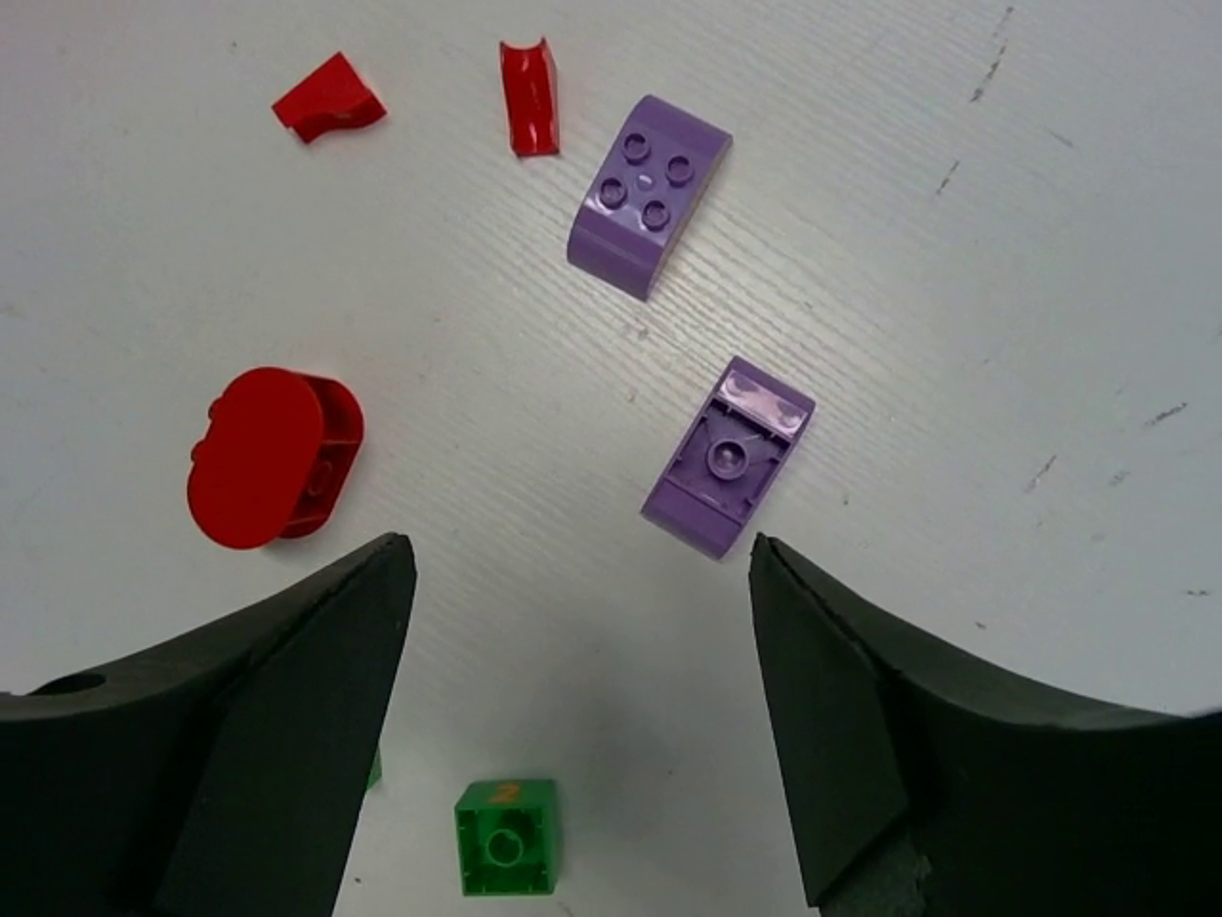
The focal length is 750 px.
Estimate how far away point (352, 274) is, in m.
0.275
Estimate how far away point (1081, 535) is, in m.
0.250
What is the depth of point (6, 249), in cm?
29.0
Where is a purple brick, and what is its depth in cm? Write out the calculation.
Position in the image: (655, 172)
Opposite edges: (599, 278), (687, 115)
Apparent size = √((687 - 599)² + (278 - 115)²) = 185 px
True size ≈ 6.0 cm
Distance = focal length · true size / apparent size = 750 · 6.0 / 185 = 24.3 cm
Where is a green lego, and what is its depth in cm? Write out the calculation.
Position in the image: (506, 820)
Opposite edges: (459, 837), (558, 837)
Apparent size = 558 - 459 = 99 px
True size ≈ 3.4 cm
Distance = focal length · true size / apparent size = 750 · 3.4 / 99 = 25.8 cm
